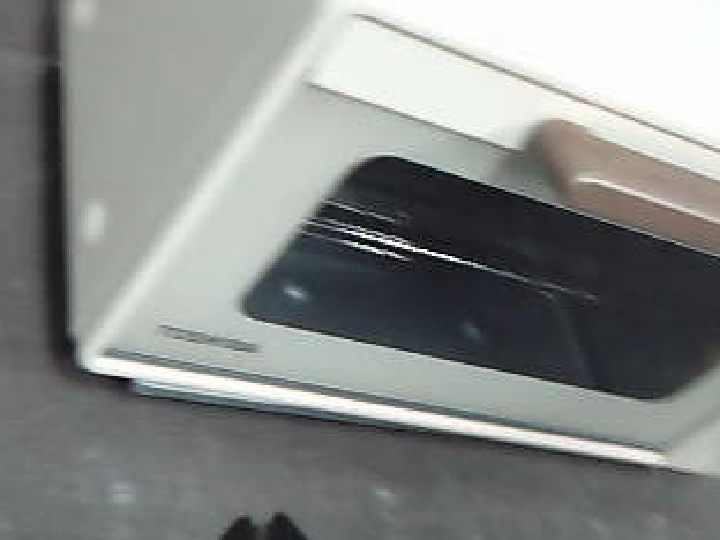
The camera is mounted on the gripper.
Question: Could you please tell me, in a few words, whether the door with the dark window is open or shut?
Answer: It is shut.

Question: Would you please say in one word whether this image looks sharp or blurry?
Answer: Blurry

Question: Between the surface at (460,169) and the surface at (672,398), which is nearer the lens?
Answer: The surface at (460,169).

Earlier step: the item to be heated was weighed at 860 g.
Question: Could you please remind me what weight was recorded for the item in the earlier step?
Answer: It was 860 g.

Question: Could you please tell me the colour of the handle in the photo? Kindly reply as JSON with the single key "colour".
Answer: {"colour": "brown"}

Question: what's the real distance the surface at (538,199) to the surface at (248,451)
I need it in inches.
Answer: 6.4 inches.

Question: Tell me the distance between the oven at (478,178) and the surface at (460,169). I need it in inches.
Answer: 0.3 inches.

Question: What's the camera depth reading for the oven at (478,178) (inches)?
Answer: 13.0 inches.

